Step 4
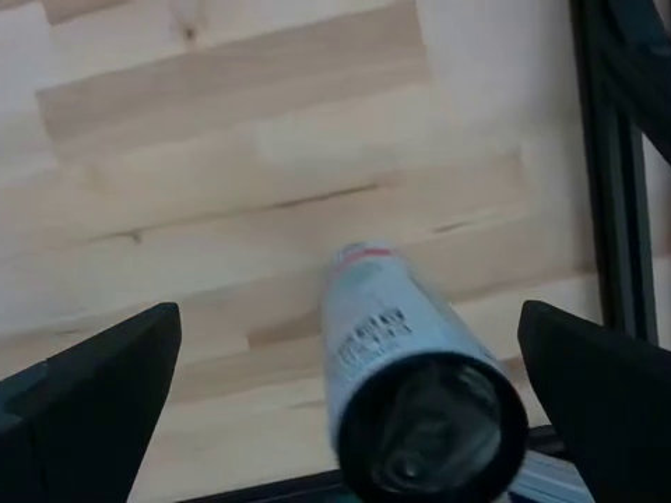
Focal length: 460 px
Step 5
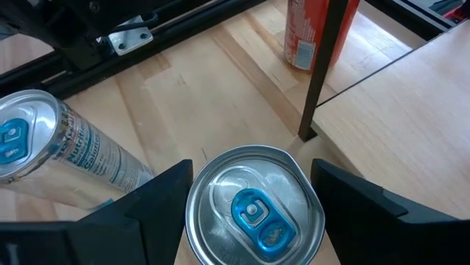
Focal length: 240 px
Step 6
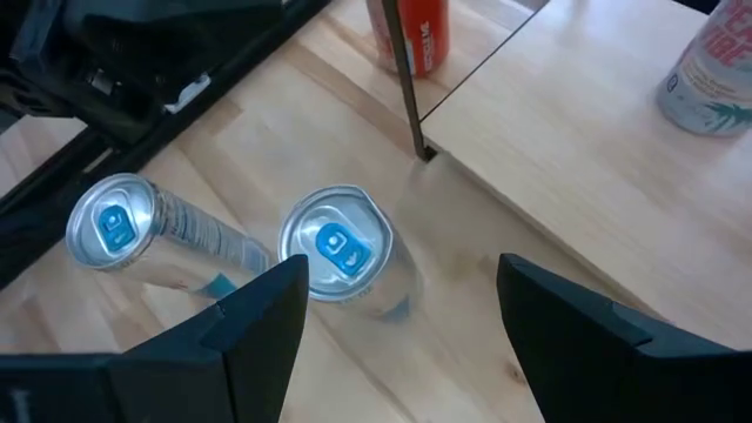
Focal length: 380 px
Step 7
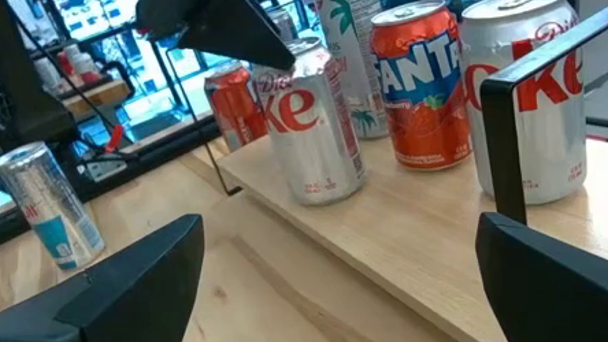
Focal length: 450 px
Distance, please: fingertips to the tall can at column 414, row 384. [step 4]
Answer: 34 millimeters
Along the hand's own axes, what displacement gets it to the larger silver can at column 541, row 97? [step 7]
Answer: 117 millimeters right, 2 millimeters up and 147 millimeters forward
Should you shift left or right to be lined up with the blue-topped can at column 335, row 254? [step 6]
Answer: Left
